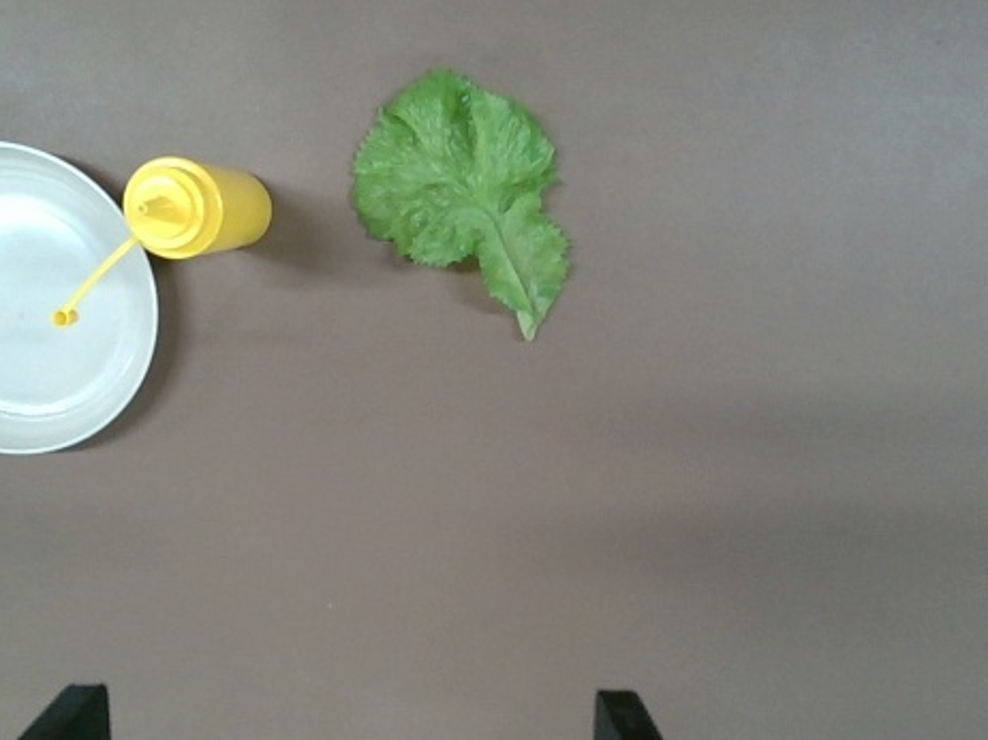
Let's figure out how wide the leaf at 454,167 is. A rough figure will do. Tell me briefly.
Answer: 14 centimeters wide.
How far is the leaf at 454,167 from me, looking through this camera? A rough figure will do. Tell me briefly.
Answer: The camera is 51 centimeters from the leaf at 454,167.
